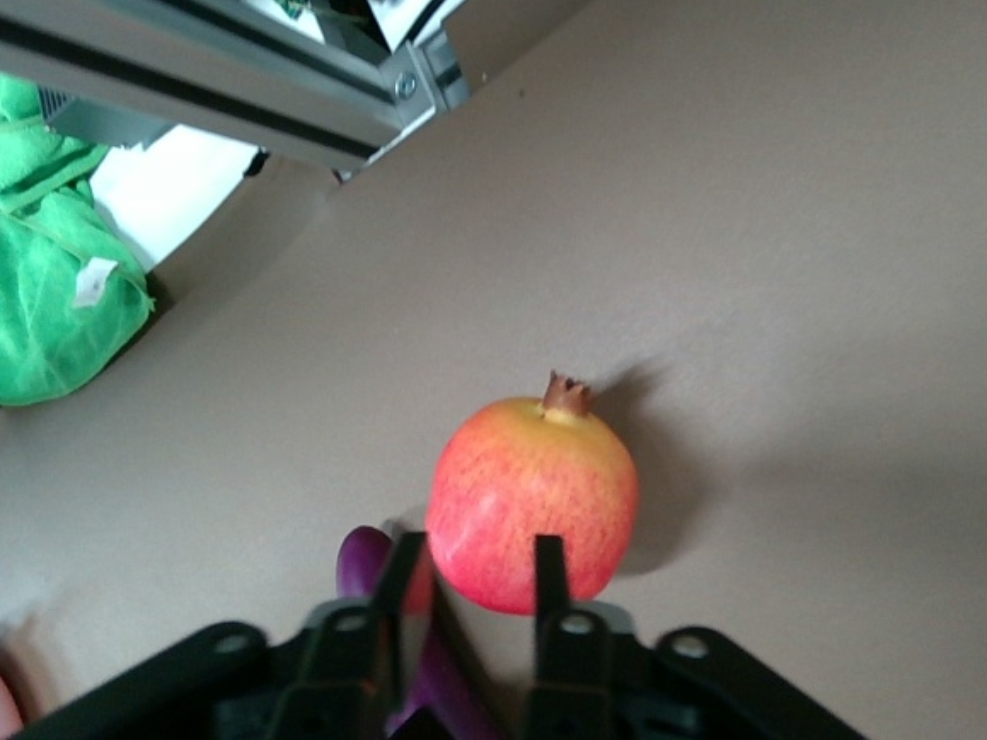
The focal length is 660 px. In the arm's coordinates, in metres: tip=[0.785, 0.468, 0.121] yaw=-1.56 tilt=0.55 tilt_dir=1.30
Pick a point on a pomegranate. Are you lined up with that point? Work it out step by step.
Pomegranate: at (531, 468)
Going straight down, the gripper lands at: (568, 527)
Offset right in the image ≈ -0.011 m
Offset up in the image ≈ 0.018 m
Image right, in the arm's axes = (cos(yaw), sin(yaw)) = (cos(-1.56), sin(-1.56)) = (0.011, -1.000)
Image up, in the arm's axes = (-sin(yaw), cos(yaw)) = (1.000, 0.011)
Move = offset right * image right + offset up * image up = -0.011 * (0.011, -1.000) + 0.018 * (1.000, 0.011) = (0.018, 0.011) m
Goal = tip + move = (0.785, 0.468) + (0.018, 0.011) = (0.803, 0.479) m
Length of the move = sqrt(0.018^2 + 0.011^2) = 0.021 m
Lined up (within 0.02 m)? 0.021 >= 0.02, so no
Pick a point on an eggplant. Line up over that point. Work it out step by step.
Eggplant: at (444, 689)
Going straight down, the gripper lands at: (568, 527)
Offset right in the image ≈ -0.079 m
Offset up in the image ≈ -0.086 m
Image right, in the arm's axes = (cos(yaw), sin(yaw)) = (cos(-1.56), sin(-1.56)) = (0.011, -1.000)
Image up, in the arm's axes = (-sin(yaw), cos(yaw)) = (1.000, 0.011)
Move = offset right * image right + offset up * image up = -0.079 * (0.011, -1.000) + (-0.086) * (1.000, 0.011) = (-0.087, 0.078) m
Goal = tip + move = (0.785, 0.468) + (-0.087, 0.078) = (0.698, 0.546) m
Length of the move = sqrt((-0.087)^2 + 0.078^2) = 0.117 m
Already lined up (within 0.02 m)? 0.117 >= 0.02, so no
